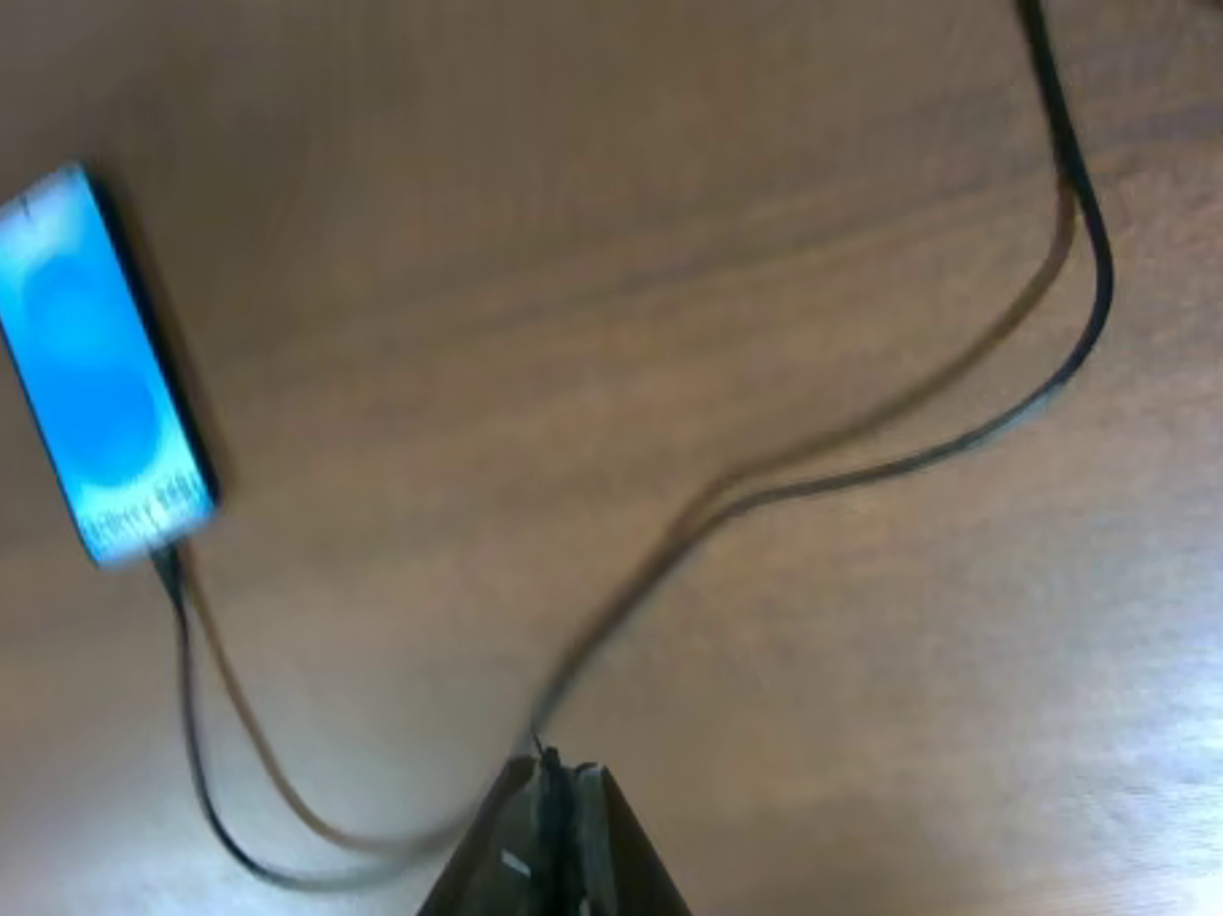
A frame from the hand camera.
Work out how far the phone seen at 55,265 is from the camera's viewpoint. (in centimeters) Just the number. 38.1
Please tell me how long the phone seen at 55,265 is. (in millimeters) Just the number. 173
